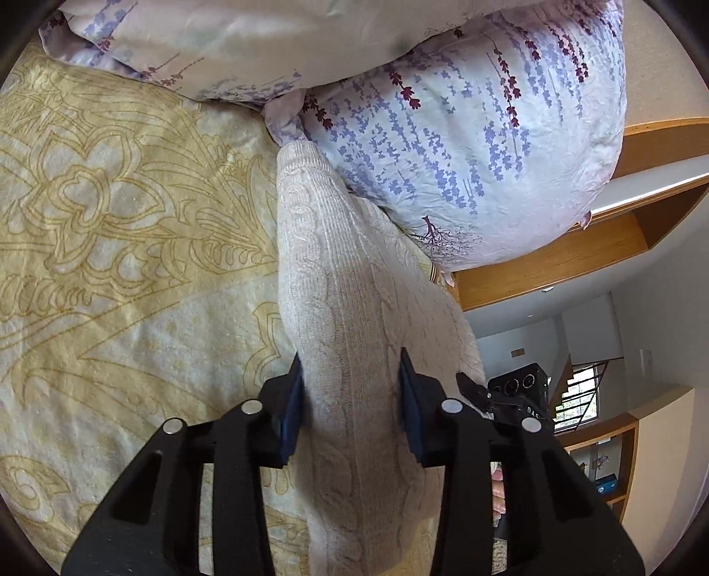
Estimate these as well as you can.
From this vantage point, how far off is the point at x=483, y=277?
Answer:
157.7 centimeters
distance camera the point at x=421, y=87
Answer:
15.9 centimeters
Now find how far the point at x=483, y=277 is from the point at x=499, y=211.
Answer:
147.9 centimeters
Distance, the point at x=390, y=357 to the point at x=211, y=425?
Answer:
7.6 centimeters
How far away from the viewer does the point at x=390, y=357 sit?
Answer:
11.2 centimeters
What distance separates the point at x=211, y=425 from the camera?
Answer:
7.2 centimeters
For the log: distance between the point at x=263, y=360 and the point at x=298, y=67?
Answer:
15.4 centimeters
